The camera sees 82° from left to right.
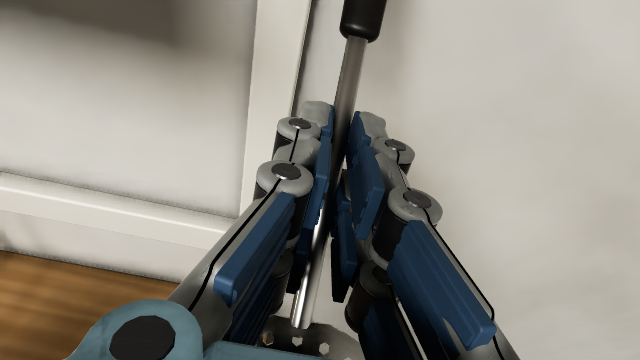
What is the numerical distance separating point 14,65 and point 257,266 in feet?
1.409

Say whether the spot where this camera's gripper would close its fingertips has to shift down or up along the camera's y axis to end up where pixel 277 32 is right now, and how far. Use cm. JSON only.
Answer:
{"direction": "up", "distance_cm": 11.7}

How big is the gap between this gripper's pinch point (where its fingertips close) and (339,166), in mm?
8

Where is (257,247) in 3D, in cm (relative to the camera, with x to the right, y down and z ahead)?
(-1.2, 1.3, 7.0)

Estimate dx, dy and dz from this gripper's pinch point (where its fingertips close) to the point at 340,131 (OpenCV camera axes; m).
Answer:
(0.004, -0.019, 0.007)

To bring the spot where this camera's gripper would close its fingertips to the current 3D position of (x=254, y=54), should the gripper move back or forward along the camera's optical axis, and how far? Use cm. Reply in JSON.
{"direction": "forward", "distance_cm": 16.2}

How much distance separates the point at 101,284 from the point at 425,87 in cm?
57.6

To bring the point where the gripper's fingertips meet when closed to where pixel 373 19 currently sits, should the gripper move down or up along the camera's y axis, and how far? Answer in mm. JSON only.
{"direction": "up", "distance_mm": 68}

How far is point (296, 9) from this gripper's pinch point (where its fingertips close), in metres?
0.187

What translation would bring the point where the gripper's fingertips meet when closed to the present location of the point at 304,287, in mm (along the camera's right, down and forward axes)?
(-11, 45, 1)

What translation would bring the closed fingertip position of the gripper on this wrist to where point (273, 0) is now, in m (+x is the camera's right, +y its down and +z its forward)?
(-0.040, -0.135, 0.130)

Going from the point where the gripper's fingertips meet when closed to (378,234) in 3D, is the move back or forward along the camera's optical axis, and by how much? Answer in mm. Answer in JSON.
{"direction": "back", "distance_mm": 47}

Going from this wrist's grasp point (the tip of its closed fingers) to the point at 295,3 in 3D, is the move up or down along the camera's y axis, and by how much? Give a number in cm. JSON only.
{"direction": "up", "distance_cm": 13.3}

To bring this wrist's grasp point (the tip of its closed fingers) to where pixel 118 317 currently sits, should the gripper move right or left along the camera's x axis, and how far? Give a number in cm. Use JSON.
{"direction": "left", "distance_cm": 3.2}

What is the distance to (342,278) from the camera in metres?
0.118

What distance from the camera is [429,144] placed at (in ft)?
1.254

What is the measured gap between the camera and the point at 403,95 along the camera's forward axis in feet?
1.136

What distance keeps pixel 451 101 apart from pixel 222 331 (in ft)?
1.088

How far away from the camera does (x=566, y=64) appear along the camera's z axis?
312mm

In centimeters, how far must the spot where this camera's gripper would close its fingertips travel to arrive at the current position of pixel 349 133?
2.1
